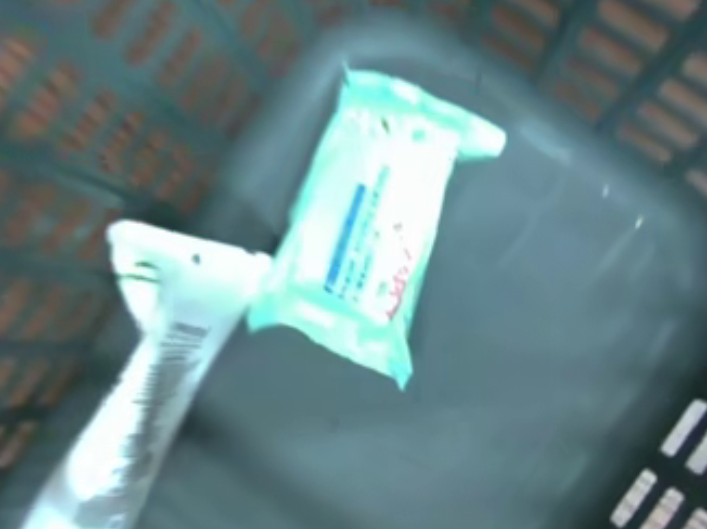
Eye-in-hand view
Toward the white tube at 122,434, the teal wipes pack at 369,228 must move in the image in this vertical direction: down.
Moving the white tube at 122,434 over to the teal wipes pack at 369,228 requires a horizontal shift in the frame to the right.
